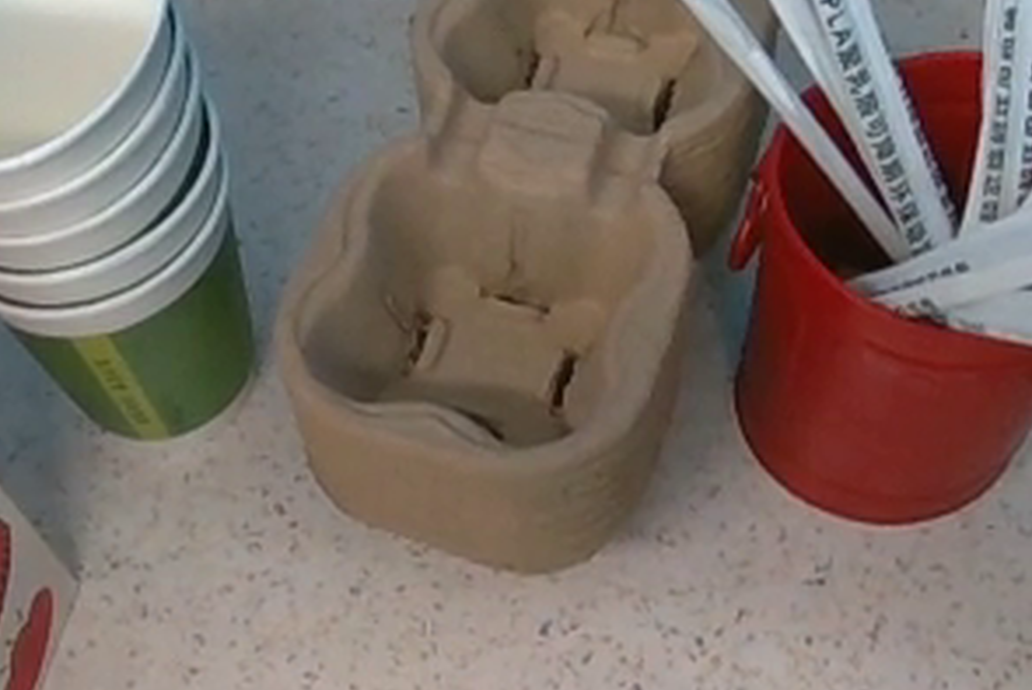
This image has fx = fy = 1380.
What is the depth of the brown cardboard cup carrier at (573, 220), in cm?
39.9
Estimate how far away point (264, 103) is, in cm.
54.8
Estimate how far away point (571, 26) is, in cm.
45.6
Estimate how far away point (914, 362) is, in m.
0.352
